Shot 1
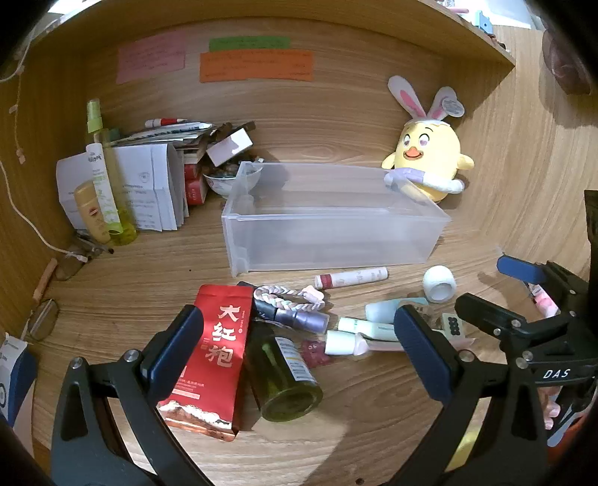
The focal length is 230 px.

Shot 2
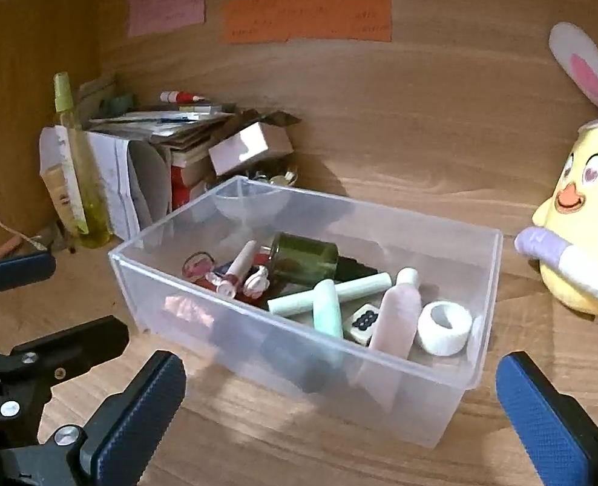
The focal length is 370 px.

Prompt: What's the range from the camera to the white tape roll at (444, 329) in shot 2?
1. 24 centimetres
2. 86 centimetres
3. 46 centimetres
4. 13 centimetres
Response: 1

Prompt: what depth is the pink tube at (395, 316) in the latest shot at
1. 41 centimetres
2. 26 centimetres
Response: 2

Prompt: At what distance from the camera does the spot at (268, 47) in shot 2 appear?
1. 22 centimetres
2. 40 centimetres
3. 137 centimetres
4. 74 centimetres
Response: 2

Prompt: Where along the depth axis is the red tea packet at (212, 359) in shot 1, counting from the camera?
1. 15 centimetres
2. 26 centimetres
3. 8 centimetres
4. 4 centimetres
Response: 1

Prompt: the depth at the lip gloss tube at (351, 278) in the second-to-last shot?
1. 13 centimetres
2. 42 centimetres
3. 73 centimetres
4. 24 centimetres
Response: 4

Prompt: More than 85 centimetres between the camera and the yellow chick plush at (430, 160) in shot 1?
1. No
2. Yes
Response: 1

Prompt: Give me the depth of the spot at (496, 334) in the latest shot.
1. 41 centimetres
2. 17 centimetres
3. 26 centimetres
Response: 3

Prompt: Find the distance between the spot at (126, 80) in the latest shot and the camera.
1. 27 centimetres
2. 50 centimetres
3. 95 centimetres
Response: 2

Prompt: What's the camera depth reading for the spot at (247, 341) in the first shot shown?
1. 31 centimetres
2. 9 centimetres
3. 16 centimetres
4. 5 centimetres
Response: 3

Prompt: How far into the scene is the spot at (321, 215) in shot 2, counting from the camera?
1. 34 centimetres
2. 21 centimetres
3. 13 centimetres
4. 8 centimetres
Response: 1

